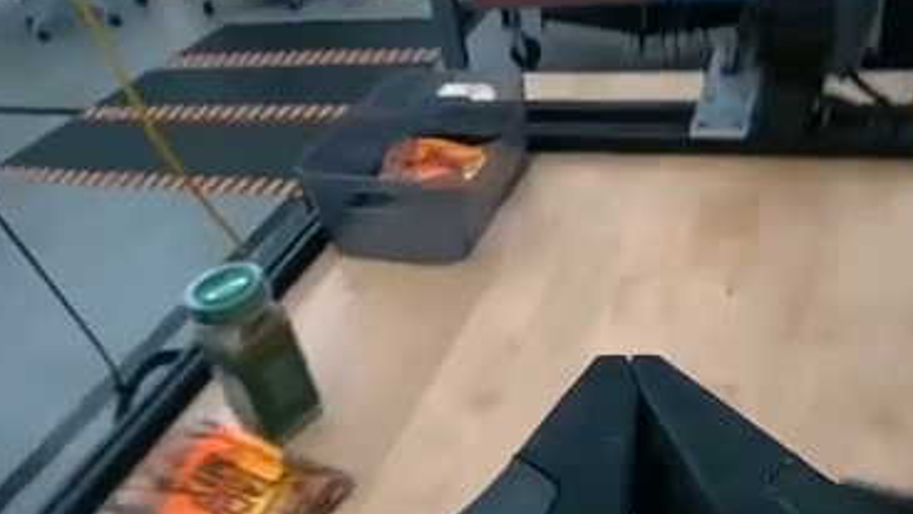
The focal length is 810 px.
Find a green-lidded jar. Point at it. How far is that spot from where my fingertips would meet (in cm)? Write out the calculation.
Where the fingertips would meet: pixel (622, 404), depth: about 11.0 cm
Green-lidded jar: pixel (246, 333), depth: about 45.4 cm
Forward = object depth - fingertip depth = 45.4 - 11.0 = 34.4 cm
Right of the fingertips: about -18.0 cm
Down from the fingertips: about 2.1 cm
Straight-line distance = sqrt(forward^2 + right^2 + down^2) = sqrt(34.4^2 + (-18.0)^2 + 2.1^2) = 38.9 cm
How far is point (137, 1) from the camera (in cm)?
492.8
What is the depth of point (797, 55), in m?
0.66
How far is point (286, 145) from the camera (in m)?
2.94
